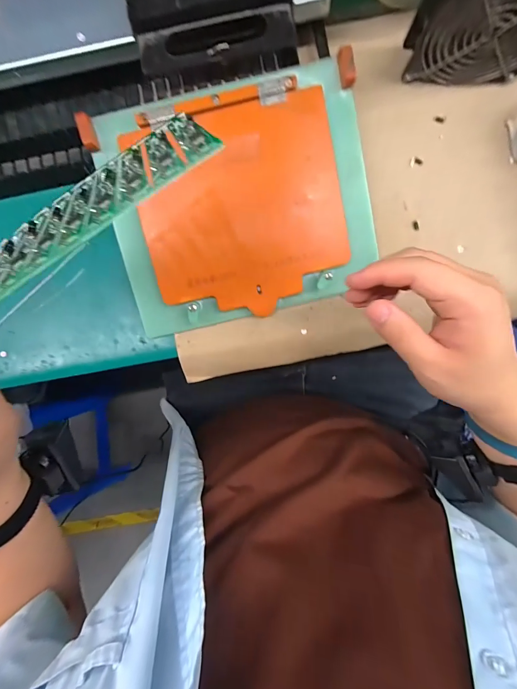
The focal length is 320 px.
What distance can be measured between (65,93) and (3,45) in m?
0.057

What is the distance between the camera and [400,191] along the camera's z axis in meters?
0.344

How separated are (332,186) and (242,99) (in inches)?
4.53

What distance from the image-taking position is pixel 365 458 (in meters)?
0.329

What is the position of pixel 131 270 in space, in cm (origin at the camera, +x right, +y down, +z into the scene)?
(-13.0, -7.6, 32.8)

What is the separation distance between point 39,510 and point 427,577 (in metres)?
0.313

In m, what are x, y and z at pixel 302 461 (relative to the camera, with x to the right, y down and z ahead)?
(0.044, 0.117, 0.320)

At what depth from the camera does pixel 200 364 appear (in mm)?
362

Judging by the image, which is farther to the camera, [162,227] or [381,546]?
[162,227]

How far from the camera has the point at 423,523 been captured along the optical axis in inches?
10.14

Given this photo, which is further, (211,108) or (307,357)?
(307,357)

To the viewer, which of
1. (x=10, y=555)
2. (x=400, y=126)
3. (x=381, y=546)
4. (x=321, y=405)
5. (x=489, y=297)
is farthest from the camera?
(x=321, y=405)

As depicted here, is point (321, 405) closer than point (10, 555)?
No

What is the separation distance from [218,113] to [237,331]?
20.8 centimetres

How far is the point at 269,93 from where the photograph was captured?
295 millimetres

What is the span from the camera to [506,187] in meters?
0.342

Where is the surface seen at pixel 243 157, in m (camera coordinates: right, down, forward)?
(-0.014, -0.175, 0.300)

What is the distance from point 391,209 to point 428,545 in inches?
12.36

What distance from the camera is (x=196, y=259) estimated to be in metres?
0.323

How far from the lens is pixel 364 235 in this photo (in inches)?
12.81

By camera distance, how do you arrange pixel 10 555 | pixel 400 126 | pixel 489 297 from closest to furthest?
pixel 489 297
pixel 10 555
pixel 400 126

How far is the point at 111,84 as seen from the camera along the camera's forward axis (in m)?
0.350
